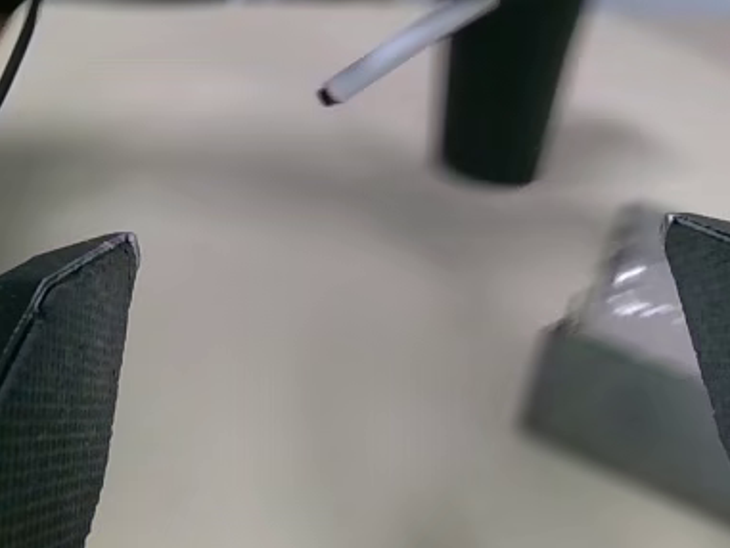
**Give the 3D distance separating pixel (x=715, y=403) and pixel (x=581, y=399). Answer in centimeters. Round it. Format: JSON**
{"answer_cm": 14}

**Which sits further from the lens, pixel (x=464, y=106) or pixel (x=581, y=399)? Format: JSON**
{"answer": "pixel (x=464, y=106)"}

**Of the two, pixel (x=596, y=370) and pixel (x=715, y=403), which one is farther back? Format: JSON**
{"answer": "pixel (x=596, y=370)"}

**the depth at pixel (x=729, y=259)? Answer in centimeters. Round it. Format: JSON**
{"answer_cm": 9}

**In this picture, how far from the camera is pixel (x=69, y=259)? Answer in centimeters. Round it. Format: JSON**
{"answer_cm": 8}

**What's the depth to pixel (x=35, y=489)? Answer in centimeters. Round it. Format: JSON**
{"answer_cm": 7}

